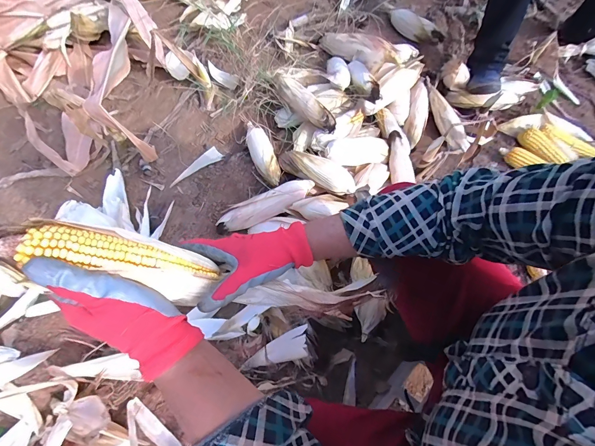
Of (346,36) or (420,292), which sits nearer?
(420,292)

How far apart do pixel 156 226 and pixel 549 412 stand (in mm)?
817

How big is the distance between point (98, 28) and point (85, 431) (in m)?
1.188

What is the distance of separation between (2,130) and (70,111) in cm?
43.5

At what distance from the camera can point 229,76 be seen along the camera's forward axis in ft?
3.295

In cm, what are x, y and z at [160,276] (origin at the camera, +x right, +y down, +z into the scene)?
(-13.5, 5.2, 29.7)

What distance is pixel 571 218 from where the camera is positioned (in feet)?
0.817

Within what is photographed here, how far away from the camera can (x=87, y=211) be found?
788 mm

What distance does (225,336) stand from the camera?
682 millimetres

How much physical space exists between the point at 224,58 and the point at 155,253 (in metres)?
0.947

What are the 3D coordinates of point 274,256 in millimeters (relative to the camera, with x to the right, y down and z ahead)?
(-26, 38, 343)

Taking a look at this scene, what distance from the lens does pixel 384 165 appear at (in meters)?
0.865

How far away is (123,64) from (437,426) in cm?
108.5

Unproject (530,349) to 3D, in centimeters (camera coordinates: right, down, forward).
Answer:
(19.4, 10.5, 25.3)

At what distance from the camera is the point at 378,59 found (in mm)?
910

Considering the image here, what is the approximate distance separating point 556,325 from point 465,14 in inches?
56.25

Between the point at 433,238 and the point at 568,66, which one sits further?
the point at 568,66

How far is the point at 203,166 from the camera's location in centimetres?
90.5

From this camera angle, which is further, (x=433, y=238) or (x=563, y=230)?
(x=433, y=238)

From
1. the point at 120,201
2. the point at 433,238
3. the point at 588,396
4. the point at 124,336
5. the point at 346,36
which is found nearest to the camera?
the point at 588,396

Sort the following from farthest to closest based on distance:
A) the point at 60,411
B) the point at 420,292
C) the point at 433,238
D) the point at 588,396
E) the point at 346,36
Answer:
1. the point at 346,36
2. the point at 60,411
3. the point at 420,292
4. the point at 433,238
5. the point at 588,396

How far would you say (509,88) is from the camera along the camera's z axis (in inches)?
38.41

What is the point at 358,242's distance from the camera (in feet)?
1.193
